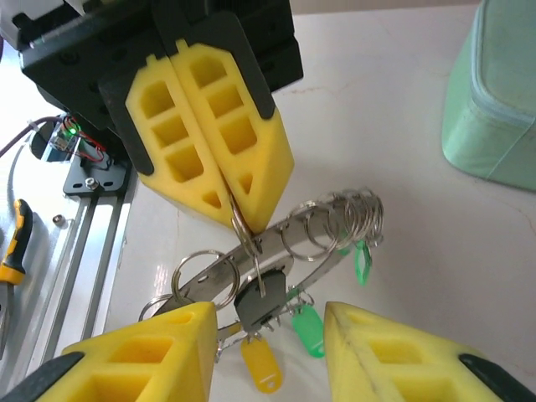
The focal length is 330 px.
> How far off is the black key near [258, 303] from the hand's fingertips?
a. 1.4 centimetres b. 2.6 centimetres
b. 2.6 centimetres
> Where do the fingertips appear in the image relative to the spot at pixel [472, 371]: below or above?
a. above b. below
a. above
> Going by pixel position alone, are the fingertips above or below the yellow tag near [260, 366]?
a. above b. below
a. above
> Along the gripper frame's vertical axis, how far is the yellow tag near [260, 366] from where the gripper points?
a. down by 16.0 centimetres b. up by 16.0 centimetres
a. down by 16.0 centimetres
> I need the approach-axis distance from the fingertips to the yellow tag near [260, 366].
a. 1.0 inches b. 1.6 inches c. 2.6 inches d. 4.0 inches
d. 4.0 inches
